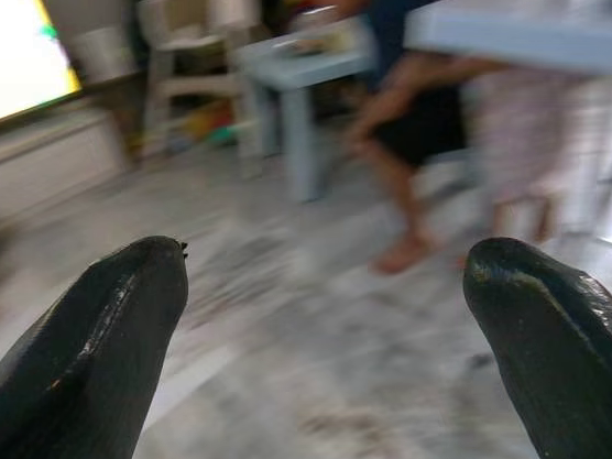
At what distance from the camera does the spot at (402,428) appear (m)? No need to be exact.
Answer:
0.90 metres
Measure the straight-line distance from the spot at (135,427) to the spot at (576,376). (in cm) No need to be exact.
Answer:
7 centimetres
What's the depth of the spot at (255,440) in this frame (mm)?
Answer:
914 millimetres
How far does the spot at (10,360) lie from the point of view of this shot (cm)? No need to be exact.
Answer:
6 centimetres
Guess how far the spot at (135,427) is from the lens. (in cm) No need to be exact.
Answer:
8 centimetres
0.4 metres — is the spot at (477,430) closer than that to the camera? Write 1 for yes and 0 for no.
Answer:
0
